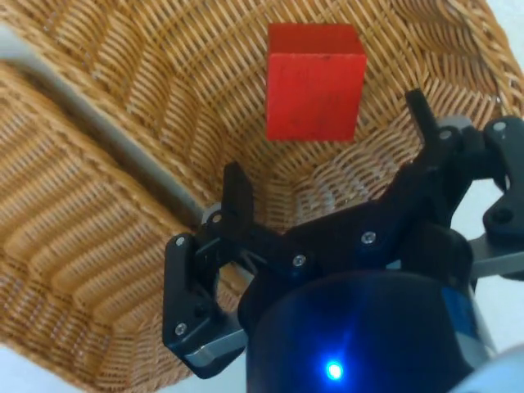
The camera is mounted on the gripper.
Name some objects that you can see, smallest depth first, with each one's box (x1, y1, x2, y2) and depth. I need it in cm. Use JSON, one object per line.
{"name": "red cube", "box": [266, 24, 367, 141], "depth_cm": 25.9}
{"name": "brown wicker basket", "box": [0, 0, 524, 229], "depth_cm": 32.1}
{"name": "brown wicker basket", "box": [0, 63, 188, 391], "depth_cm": 41.2}

